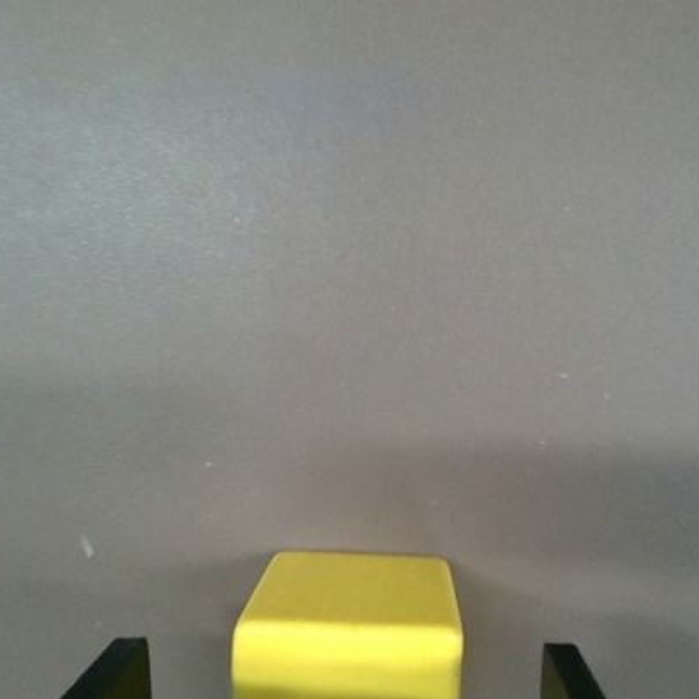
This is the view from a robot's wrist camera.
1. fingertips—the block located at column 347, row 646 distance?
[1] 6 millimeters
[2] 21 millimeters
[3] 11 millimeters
[2]
